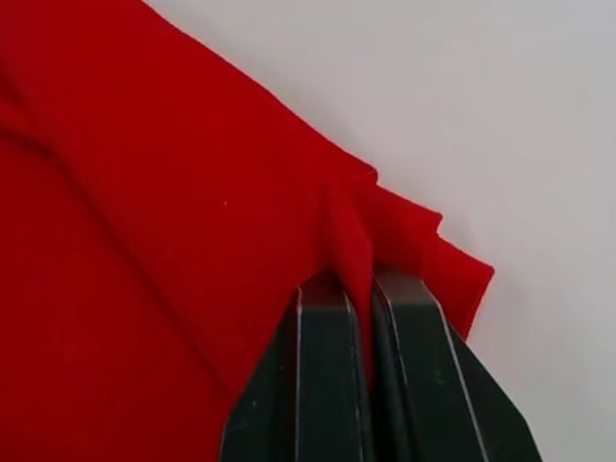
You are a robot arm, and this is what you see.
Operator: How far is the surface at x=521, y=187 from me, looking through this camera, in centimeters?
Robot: 11.3
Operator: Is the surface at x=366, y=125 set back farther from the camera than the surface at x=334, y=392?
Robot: yes
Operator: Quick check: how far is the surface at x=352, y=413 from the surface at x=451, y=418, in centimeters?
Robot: 1.0
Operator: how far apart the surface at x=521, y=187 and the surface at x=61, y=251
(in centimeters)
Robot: 9.3
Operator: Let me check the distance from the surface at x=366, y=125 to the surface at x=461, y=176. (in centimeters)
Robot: 2.3
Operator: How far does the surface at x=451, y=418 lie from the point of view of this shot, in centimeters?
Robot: 6.0
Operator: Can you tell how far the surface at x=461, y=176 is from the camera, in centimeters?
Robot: 11.7
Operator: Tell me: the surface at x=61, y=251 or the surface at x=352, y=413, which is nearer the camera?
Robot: surface at x=352, y=413
